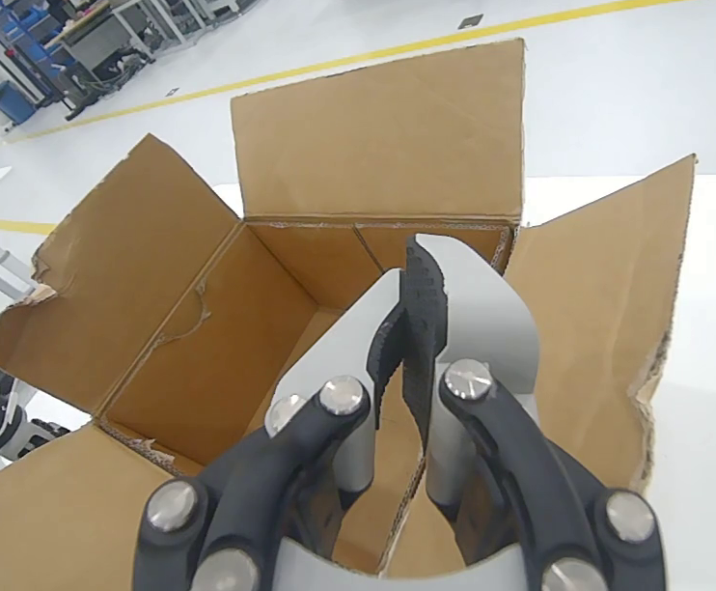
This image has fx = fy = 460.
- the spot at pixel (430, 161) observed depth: 34.2 centimeters
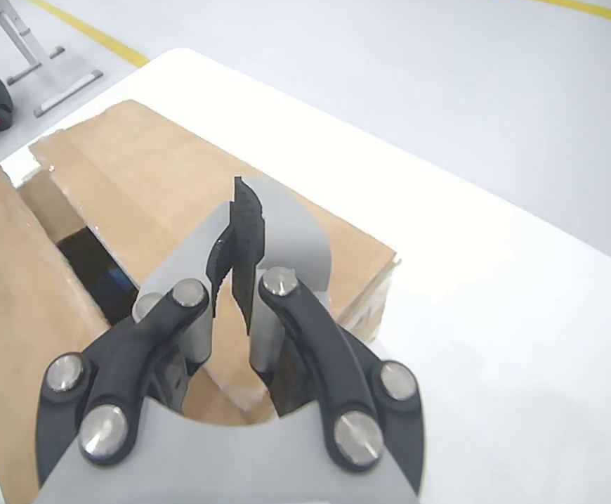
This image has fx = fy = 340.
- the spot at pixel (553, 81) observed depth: 134.6 centimeters
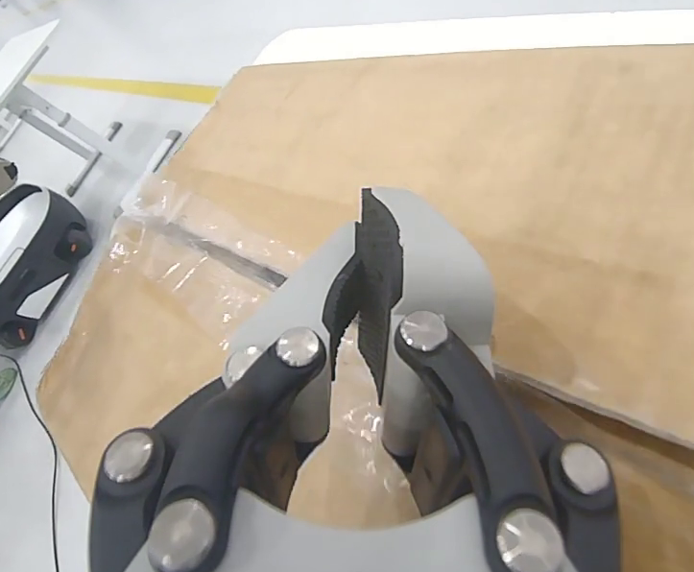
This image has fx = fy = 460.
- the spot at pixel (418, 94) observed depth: 18.2 centimeters
